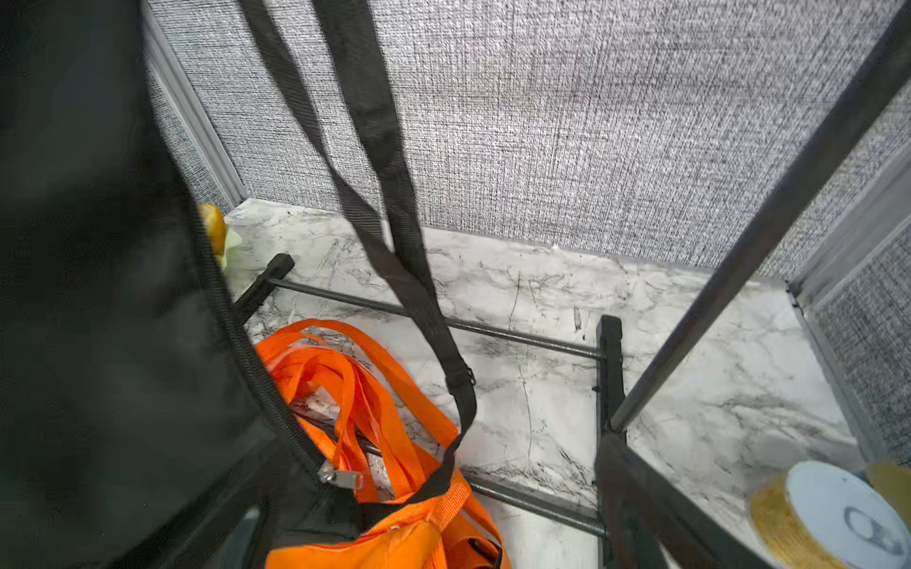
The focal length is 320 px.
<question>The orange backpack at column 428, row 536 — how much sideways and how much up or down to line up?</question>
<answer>13 mm to the left / 181 mm down</answer>
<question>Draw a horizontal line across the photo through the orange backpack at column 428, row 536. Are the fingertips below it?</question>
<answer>no</answer>
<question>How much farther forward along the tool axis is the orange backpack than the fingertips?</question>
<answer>70 mm</answer>
